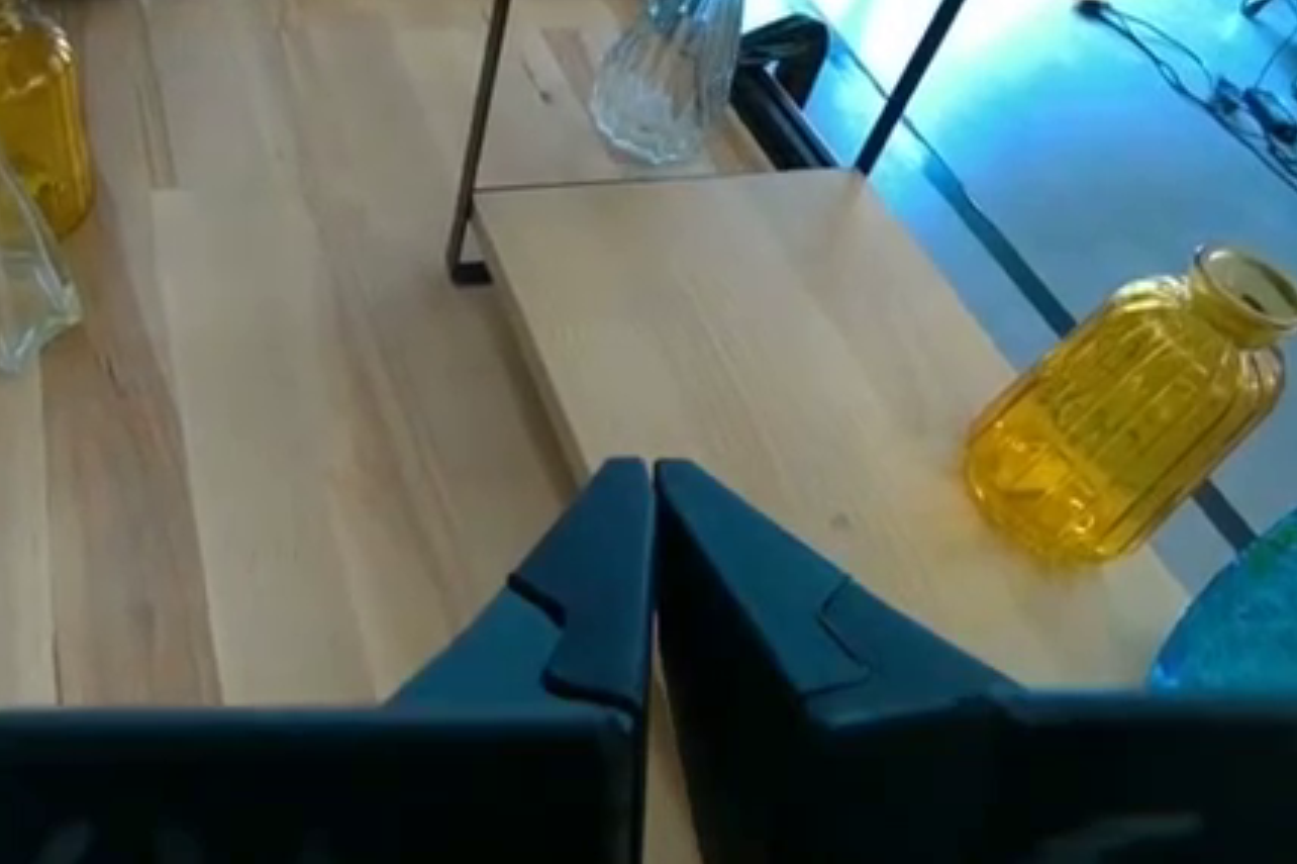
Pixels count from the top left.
From end to end, how long is the amber vase at column 1101, row 438? I need it in centimetres.
=> Roughly 11.6 cm.
